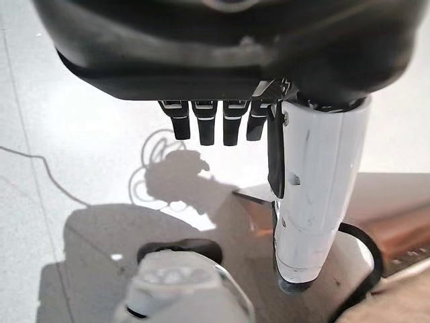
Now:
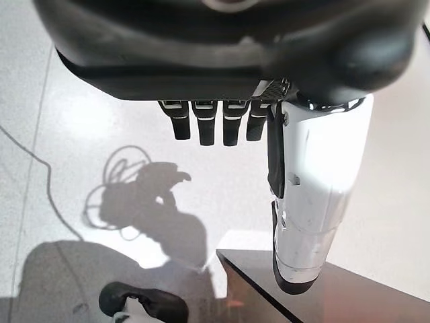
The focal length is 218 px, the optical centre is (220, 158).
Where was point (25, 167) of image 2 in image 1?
[26, 165]
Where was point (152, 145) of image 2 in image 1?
[139, 109]
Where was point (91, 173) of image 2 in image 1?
[90, 153]
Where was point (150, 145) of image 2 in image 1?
[137, 110]
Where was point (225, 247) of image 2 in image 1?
[240, 186]
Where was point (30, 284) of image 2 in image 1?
[73, 262]
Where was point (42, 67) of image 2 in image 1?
[4, 64]
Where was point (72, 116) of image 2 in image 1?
[52, 104]
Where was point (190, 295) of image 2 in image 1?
[219, 235]
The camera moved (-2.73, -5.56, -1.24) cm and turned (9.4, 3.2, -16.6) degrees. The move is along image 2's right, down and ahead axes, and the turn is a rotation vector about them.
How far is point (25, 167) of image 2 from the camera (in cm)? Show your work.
Match in image 1: (26, 165)
Lens distortion: small
With the camera's turn undone = (26, 165) rotated by (-9.4, -3.2, 16.6) degrees = (5, 141)
Shift in y = 141 - 167 = -26 px
Pixels from centre = 141 - 158 = -17 px
Depth = (focal length * move down - pixels from centre * move ahead) / shift = (218 * (-5.56) - (-17) * (-1.24)) / (-26) = (-1212.08 - 21.08) / (-26) = -1233.16 / (-26) = 47.4 cm
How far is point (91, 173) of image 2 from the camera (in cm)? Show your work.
Match in image 1: (90, 153)
Lens distortion: small
With the camera's turn undone = (90, 153) rotated by (-9.4, -3.2, 16.6) degrees = (76, 149)
Shift in y = 149 - 173 = -24 px
Pixels from centre = 149 - 158 = -9 px
Depth = (focal length * move down - pixels from centre * move ahead) / shift = (218 * (-5.56) - (-9) * (-1.24)) / (-24) = (-1212.08 - 11.16) / (-24) = -1223.24 / (-24) = 51.0 cm
